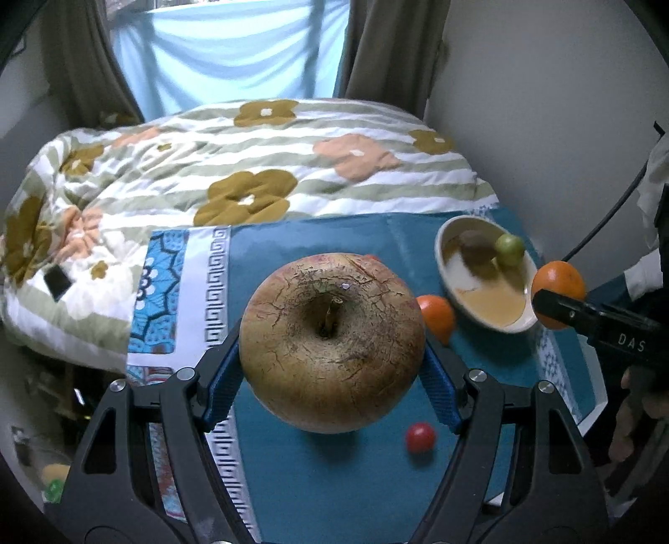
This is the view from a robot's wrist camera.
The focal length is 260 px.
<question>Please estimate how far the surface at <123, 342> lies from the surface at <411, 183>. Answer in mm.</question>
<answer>893mm</answer>
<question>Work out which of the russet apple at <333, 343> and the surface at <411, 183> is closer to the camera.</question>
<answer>the russet apple at <333, 343></answer>
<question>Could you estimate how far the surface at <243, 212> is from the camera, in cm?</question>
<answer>62.0cm</answer>
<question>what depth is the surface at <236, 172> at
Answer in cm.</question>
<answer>70.8cm</answer>
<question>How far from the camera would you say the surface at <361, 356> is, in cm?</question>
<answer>7.0cm</answer>
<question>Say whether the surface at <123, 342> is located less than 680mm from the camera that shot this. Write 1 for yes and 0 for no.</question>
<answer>1</answer>
